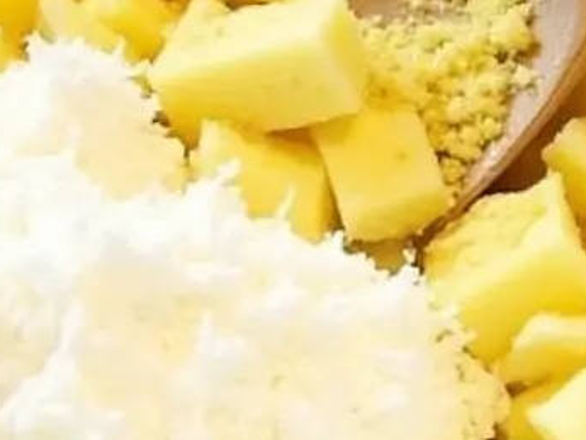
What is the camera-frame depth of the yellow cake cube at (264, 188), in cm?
30.9
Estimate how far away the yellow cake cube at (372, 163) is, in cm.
30.7
